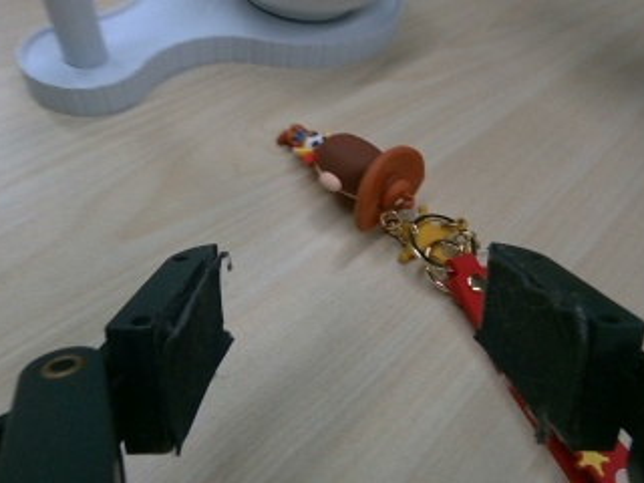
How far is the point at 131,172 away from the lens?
185 millimetres

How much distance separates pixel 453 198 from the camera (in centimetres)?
21.0

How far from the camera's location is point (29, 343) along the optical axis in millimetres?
140

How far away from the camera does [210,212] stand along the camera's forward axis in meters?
0.18

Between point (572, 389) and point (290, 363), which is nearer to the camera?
point (572, 389)

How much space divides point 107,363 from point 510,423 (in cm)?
13.6

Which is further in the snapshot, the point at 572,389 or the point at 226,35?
the point at 226,35

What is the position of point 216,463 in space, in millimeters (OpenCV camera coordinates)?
(-32, 66, 129)

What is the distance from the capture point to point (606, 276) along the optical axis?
0.20 meters

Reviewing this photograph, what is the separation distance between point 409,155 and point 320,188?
0.04 meters

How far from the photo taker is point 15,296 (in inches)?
5.80

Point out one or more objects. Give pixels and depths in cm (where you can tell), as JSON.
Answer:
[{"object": "brown figure charm", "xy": [351, 168], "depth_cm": 17.5}, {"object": "red strap", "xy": [588, 457]}, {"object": "gold clasp", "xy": [427, 236], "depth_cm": 18.0}]

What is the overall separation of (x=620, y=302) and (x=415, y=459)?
0.12 m

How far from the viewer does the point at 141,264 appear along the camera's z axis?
6.35 inches

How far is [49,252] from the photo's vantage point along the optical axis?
0.16 metres

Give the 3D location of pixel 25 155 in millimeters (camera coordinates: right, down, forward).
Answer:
(-126, -36, 183)

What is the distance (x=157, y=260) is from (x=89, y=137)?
7.5 cm

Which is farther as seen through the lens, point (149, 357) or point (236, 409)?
point (236, 409)
